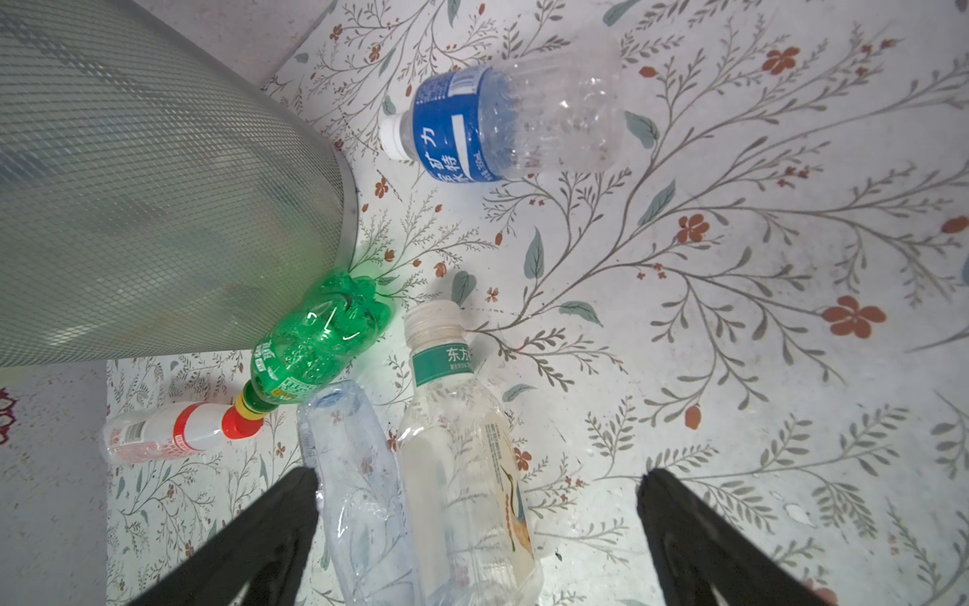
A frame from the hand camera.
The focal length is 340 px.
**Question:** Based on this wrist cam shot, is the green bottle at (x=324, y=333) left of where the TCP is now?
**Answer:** Yes.

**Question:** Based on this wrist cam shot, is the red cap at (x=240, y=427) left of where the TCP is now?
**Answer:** Yes.

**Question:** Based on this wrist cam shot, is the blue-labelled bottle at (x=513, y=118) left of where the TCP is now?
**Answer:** No.

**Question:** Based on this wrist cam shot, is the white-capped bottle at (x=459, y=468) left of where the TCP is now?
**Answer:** Yes.

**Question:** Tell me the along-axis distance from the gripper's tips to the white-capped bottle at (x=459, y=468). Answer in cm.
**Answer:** The white-capped bottle at (x=459, y=468): 6.2 cm.

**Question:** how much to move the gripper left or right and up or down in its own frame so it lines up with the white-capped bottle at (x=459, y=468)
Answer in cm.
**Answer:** Aligning the claw with the white-capped bottle at (x=459, y=468) in the gripper frame takes 1.2 cm left and 7.0 cm down.

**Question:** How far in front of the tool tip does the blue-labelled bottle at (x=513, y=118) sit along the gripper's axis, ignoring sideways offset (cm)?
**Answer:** Roughly 14.5 cm ahead of the tips.

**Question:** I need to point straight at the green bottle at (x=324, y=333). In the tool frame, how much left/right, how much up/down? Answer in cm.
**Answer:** The in-plane displacement from the gripper axis to the green bottle at (x=324, y=333) amounts to 11.7 cm left and 4.6 cm down.

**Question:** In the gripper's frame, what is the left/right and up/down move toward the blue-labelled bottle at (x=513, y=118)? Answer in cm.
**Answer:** It's 1.6 cm right and 8.7 cm up in the gripper's frame.

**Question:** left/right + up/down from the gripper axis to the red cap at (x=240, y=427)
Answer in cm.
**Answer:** The in-plane displacement from the gripper axis to the red cap at (x=240, y=427) amounts to 23.6 cm left and 16.6 cm down.

